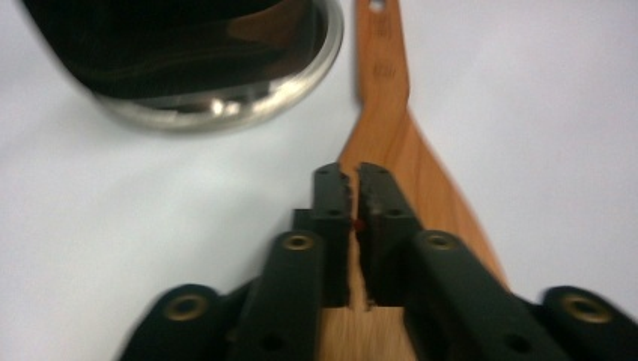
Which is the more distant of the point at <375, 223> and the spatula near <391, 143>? The spatula near <391, 143>
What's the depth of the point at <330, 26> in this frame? 18.6 cm
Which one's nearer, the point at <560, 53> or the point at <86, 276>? The point at <86, 276>
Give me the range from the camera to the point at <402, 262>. 7.7 cm
